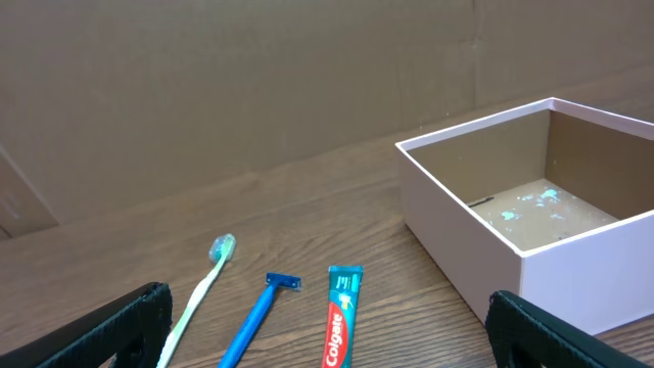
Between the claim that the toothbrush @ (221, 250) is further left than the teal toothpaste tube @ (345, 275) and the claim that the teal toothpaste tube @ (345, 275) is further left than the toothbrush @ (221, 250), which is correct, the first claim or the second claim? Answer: the first claim
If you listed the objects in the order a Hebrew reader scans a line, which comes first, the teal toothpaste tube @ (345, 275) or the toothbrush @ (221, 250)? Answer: the teal toothpaste tube
